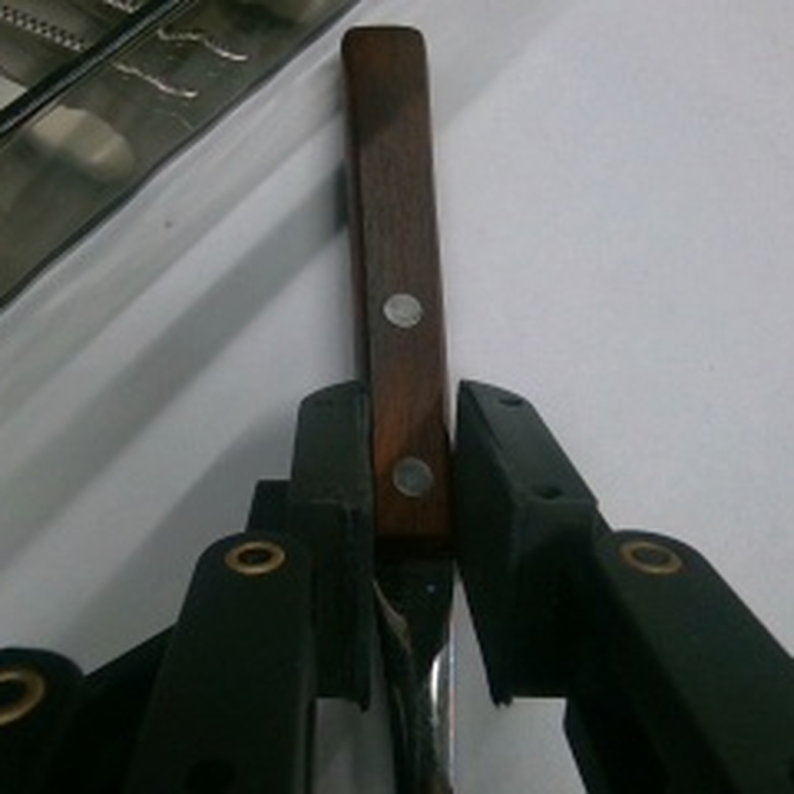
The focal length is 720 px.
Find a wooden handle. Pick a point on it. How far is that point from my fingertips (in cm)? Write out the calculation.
Where the fingertips would meet: pixel (405, 445), depth ≈ 11.4 cm
Wooden handle: pixel (385, 51), depth ≈ 12.1 cm
Forward = object depth - fingertip depth = 12.1 - 11.4 = 0.7 cm
Right of the fingertips ≈ -0.3 cm
Down from the fingertips ≈ -6.6 cm
Total distance = sqrt(forward^2 + right^2 + down^2) = sqrt(0.7^2 + (-0.3)^2 + (-6.6)^2) = 6.6 cm
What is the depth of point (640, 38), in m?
0.15
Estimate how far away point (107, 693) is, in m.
0.06
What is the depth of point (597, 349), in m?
0.13
